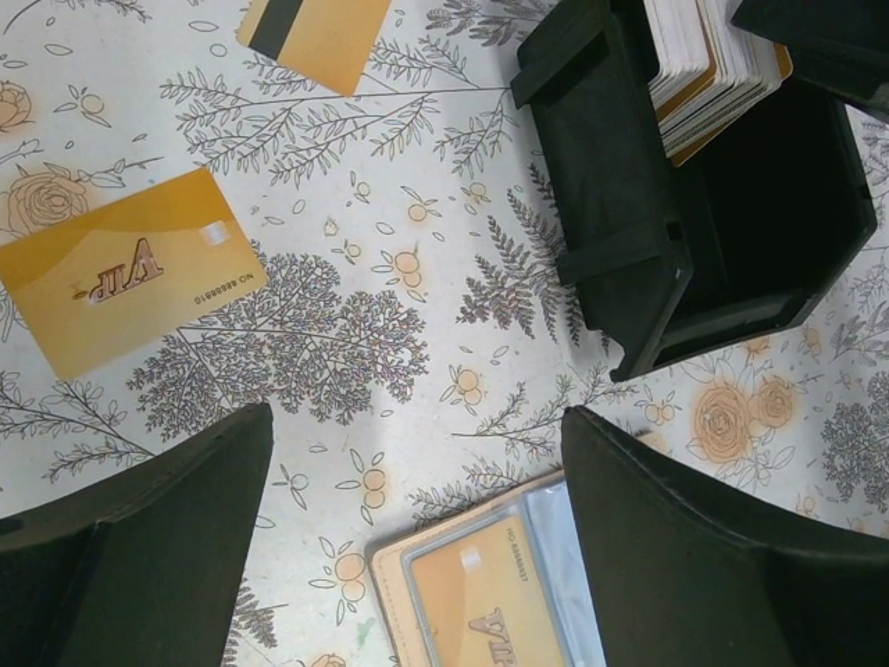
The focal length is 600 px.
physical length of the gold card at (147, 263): 0.085 m
